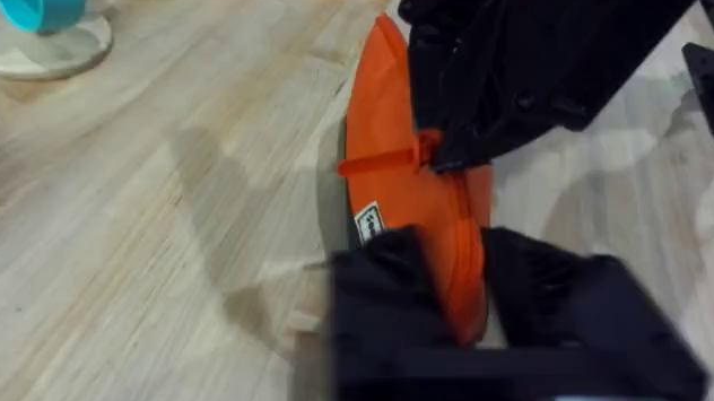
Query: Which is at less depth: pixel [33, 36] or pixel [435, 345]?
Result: Pixel [435, 345]
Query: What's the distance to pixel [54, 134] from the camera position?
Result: 0.285 metres
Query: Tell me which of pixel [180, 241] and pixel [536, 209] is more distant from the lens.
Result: Pixel [536, 209]
